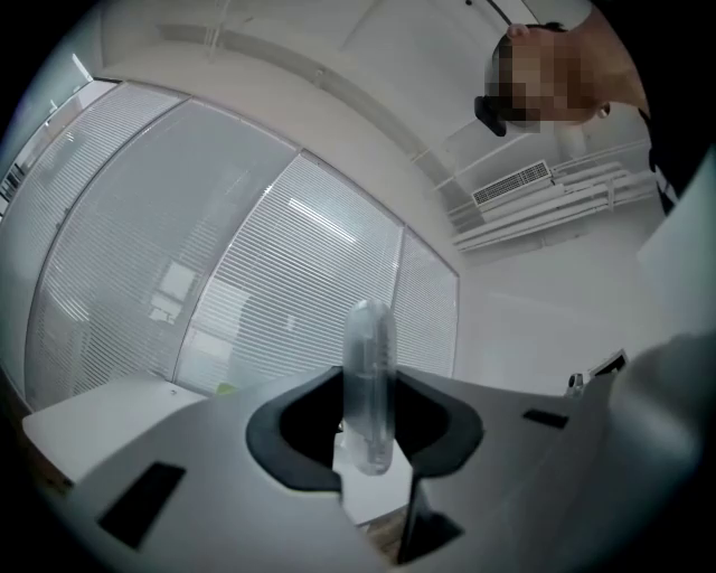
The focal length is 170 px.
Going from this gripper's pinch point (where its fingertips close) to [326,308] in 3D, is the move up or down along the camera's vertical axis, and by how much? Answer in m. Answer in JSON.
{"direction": "down", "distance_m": 0.065}

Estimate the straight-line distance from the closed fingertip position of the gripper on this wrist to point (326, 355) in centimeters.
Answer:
84.2

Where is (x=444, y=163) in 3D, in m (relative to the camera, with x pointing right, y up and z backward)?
(0.978, 1.411, -1.553)

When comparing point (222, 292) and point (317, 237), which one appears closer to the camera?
point (222, 292)

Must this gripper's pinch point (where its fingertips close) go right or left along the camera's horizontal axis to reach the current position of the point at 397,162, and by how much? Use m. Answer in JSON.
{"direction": "right", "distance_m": 0.412}

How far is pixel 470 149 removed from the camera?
1302 mm

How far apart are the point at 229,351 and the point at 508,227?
2599 mm

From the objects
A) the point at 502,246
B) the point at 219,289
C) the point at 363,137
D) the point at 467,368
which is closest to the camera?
the point at 219,289

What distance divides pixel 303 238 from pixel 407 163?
1.683m

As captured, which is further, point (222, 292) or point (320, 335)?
point (320, 335)

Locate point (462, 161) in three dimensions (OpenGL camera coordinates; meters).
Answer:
(1.159, 1.409, -1.455)

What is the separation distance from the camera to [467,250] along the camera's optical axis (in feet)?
6.413

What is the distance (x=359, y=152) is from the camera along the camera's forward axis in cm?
125.3

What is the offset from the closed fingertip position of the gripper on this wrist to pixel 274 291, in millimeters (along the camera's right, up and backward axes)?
(-419, 31, -660)

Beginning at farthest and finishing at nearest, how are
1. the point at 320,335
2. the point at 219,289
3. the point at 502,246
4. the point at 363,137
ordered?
the point at 502,246 > the point at 363,137 > the point at 320,335 > the point at 219,289

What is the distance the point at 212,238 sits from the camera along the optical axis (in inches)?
24.23

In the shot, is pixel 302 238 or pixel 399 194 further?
pixel 399 194

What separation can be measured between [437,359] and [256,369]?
1.483m

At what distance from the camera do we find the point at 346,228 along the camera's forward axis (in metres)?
1.085

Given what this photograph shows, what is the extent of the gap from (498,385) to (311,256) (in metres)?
2.109

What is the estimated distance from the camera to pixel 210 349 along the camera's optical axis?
0.556m

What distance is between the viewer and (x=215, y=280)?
2.014 feet

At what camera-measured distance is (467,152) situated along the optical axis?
4.427 feet

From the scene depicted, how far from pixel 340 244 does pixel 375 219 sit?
1.373 ft

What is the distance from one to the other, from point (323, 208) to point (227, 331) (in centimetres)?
87.3

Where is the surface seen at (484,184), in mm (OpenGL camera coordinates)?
(1553, 1275, -1603)

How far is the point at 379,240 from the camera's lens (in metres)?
1.251
